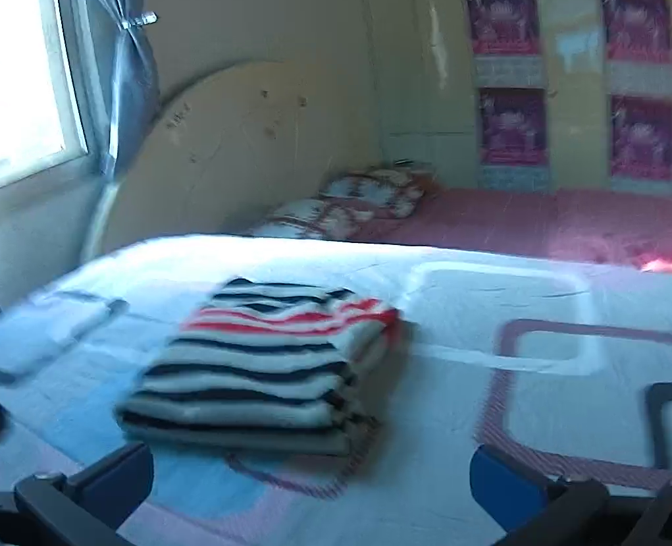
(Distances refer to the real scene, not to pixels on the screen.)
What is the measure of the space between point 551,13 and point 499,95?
60.1 centimetres

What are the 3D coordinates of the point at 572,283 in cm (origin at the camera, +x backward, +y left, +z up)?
(-62.4, -32.3, -0.6)

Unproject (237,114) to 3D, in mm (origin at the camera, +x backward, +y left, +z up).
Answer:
(-1718, 348, 584)

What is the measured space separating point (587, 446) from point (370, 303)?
291 millimetres

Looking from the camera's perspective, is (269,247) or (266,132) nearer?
(269,247)

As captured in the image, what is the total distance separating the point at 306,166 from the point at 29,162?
1252mm

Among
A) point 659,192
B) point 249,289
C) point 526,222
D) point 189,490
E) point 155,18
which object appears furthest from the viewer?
point 659,192

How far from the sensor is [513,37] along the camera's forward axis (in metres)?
2.453

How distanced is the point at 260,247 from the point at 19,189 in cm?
72.3

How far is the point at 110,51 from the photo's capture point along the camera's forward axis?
1238mm

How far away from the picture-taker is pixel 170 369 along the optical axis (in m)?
0.440

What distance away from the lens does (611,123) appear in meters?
2.408

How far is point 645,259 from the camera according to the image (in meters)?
1.234

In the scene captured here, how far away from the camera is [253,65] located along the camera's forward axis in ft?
5.845

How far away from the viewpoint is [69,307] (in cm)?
71.5

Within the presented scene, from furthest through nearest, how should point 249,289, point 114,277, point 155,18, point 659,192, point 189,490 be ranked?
point 659,192, point 155,18, point 114,277, point 249,289, point 189,490

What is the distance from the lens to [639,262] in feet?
4.018

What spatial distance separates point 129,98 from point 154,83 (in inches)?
3.55

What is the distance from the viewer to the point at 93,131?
1.285 m

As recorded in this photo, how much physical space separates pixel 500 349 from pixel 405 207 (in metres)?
1.631

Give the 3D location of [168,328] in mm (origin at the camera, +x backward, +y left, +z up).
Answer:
(-618, 218, -70)

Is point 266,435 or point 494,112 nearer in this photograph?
point 266,435

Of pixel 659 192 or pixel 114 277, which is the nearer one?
pixel 114 277
